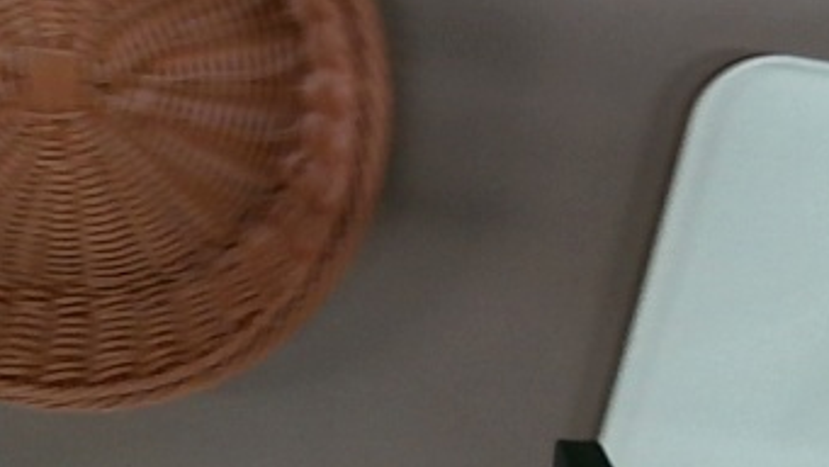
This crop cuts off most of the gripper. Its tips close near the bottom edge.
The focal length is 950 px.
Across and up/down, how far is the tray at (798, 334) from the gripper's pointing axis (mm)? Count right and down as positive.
[231, 85]
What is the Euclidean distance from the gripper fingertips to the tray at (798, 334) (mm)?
373
